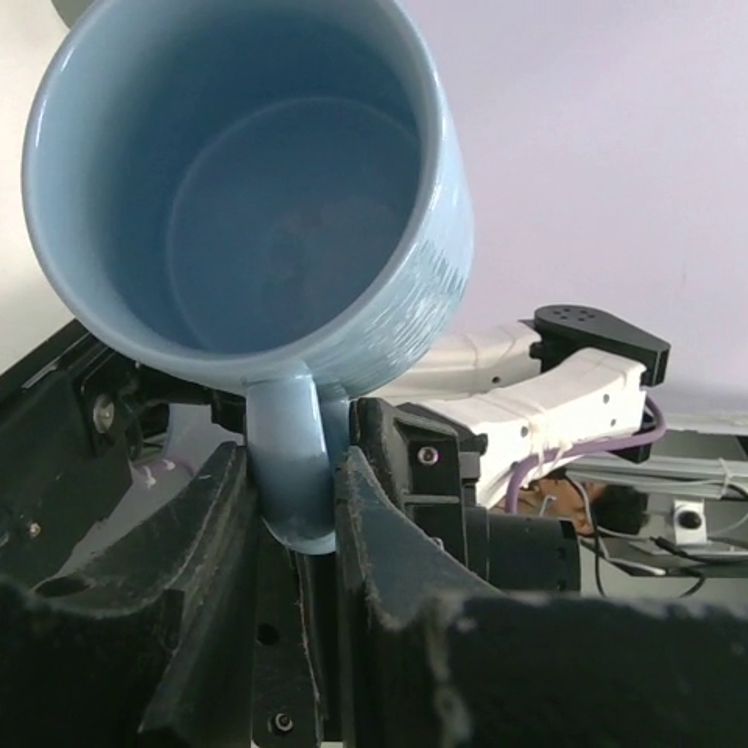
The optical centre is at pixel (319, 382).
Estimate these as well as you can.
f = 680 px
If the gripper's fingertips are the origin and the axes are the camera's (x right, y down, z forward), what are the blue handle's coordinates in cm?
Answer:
(-0.2, -0.8, -2.1)
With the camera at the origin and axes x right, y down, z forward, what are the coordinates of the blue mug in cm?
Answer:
(-1.8, -4.6, 17.0)
